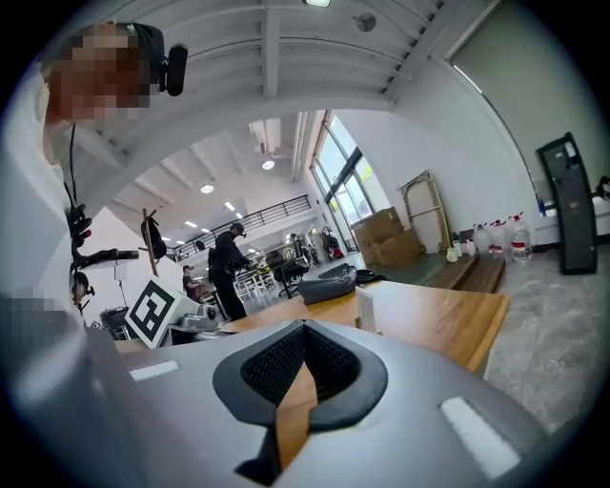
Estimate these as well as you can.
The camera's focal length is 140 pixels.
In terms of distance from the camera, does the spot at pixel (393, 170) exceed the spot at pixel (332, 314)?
yes
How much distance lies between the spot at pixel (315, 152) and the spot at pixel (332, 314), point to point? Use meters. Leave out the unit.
6.00
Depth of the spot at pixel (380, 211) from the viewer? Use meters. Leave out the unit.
2.10
